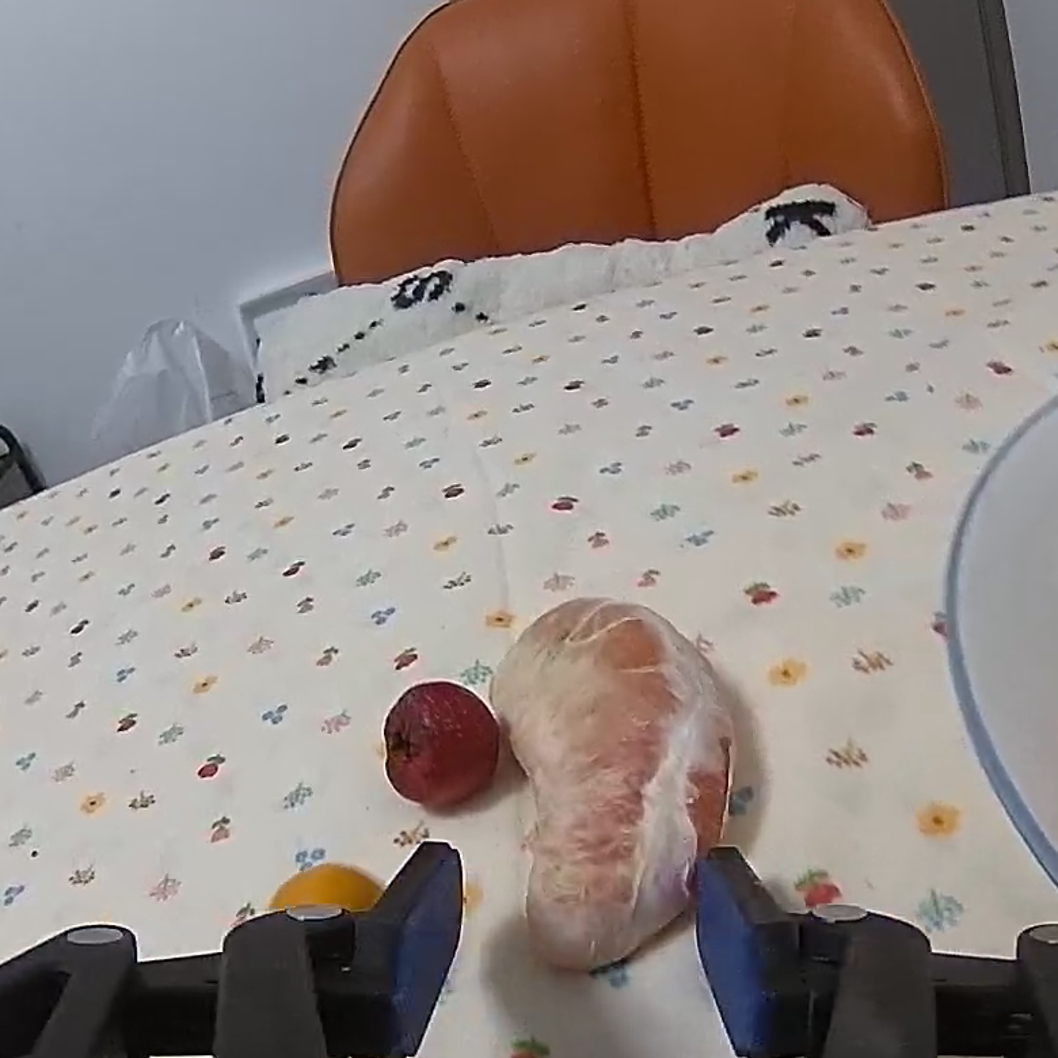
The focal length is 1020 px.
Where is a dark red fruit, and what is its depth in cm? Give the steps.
Pixel: (441, 743)
Endpoints: (385, 717), (499, 774)
Size in pixels = √((499 - 385)² + (774 - 717)²) = 127 px
True size ≈ 2.6 cm
Distance from the camera = focal length × true size / size in pixels = 1020 × 2.6 / 127 = 20.9 cm
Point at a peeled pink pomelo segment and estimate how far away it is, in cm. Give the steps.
Pixel: (615, 777)
Endpoints: (529, 793), (734, 762)
Size in pixels = √((734 - 529)² + (793 - 762)²) = 207 px
True size ≈ 3.6 cm
Distance from the camera = focal length × true size / size in pixels = 1020 × 3.6 / 207 = 17.7 cm
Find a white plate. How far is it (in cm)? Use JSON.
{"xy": [994, 574], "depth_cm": 16.3}
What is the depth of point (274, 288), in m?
1.589
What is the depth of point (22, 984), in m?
0.078
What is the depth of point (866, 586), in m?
0.225
